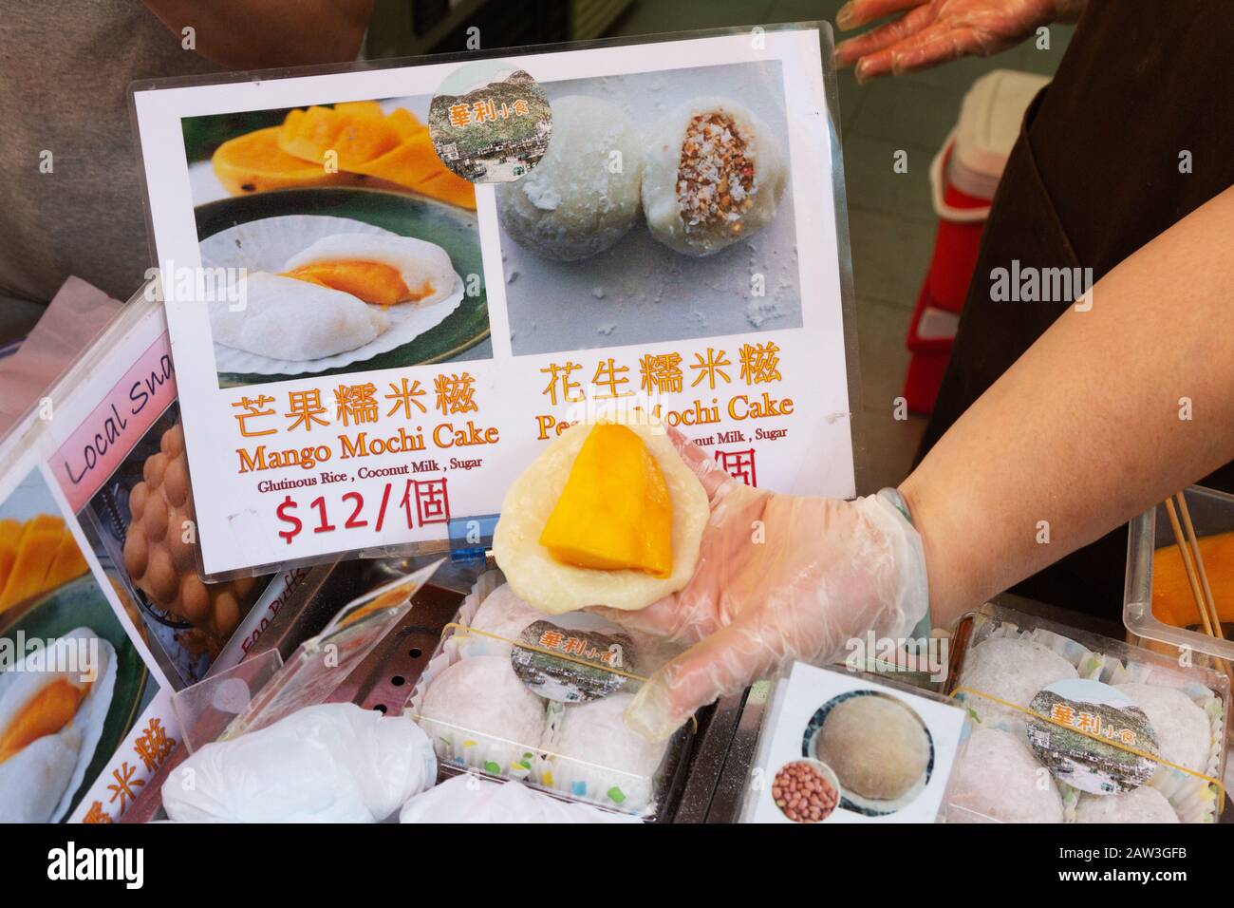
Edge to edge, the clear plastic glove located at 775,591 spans 0.126 metres.
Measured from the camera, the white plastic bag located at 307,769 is 0.663 metres away.
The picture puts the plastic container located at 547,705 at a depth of 0.725 metres.
